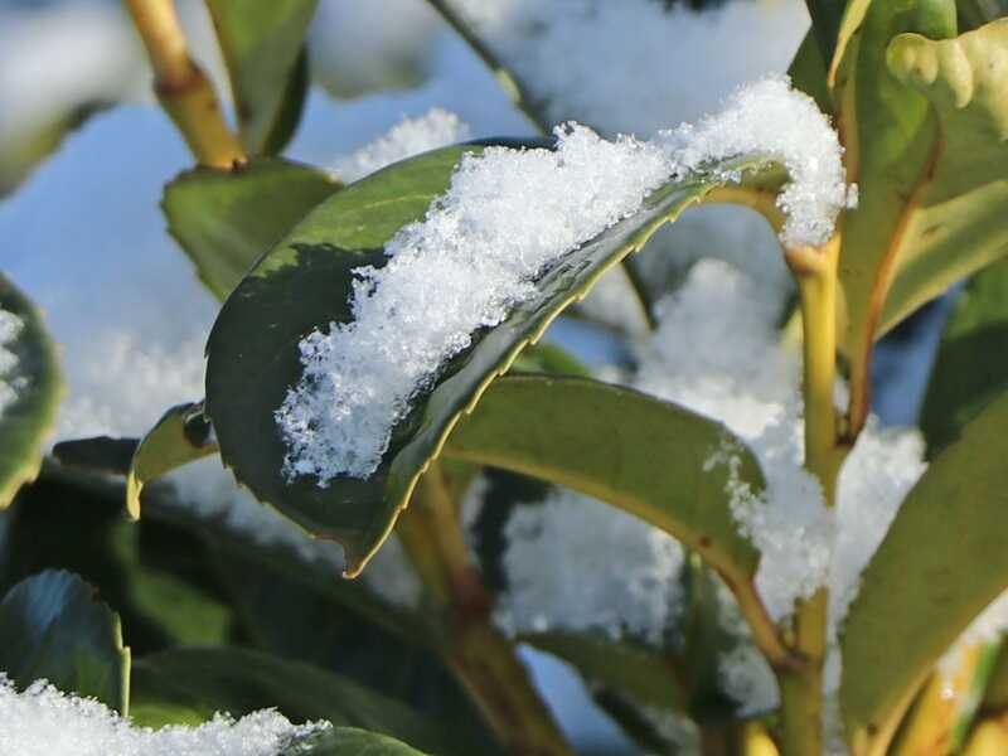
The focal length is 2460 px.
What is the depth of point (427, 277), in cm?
24.7
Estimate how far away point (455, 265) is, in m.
0.247
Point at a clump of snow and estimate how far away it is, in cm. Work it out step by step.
Position in the image: (518, 250)
Opposite edges: (276, 416), (805, 98)
Apparent span = √((805 − 276)² + (416 − 98)²) = 617 px
Physical span ≈ 6.2 cm
Depth = focal length × physical span ÷ apparent span = 2460 × 6.2 ÷ 617 = 24.7 cm
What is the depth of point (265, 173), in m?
0.311
